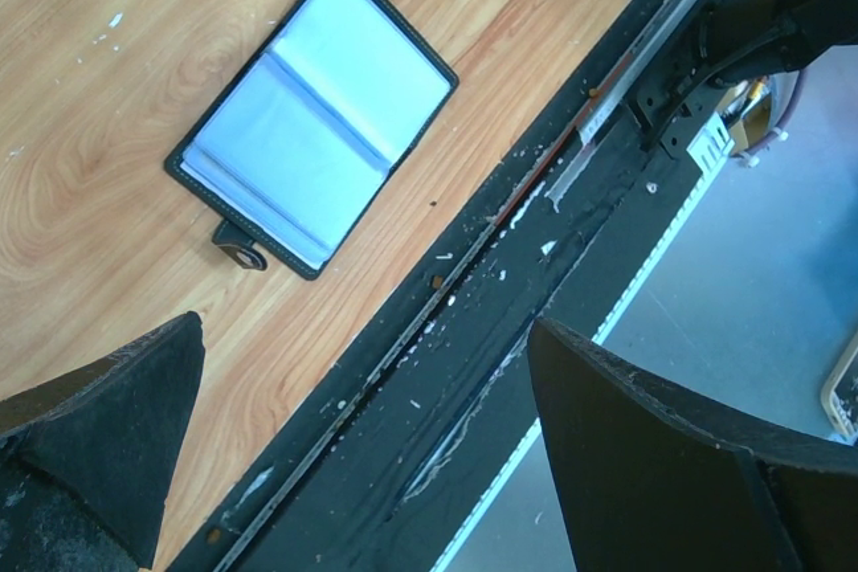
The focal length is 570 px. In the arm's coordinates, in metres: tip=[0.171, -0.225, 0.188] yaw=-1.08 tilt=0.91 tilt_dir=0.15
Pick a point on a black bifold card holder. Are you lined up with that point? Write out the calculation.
Black bifold card holder: at (299, 142)
Spot straight below the gripper: (235, 274)
Error right in the picture ≈ 0.032 m
Error up in the picture ≈ 0.073 m
Picture right, in the arm's axes = (cos(yaw), sin(yaw)) = (cos(-1.08), sin(-1.08)) = (0.471, -0.882)
Picture up, in the arm's axes = (-sin(yaw), cos(yaw)) = (0.882, 0.471)
Move = error right × picture right + error up × picture up = 0.032 × (0.471, -0.882) + 0.073 × (0.882, 0.471) = (0.079, 0.006) m
New position = tip + move = (0.171, -0.225) + (0.079, 0.006) = (0.250, -0.219) m
Distance to move = √(0.079² + 0.006²) = 0.079 m
Lined up (within 0.02 m)? 0.079 ≥ 0.02, so no
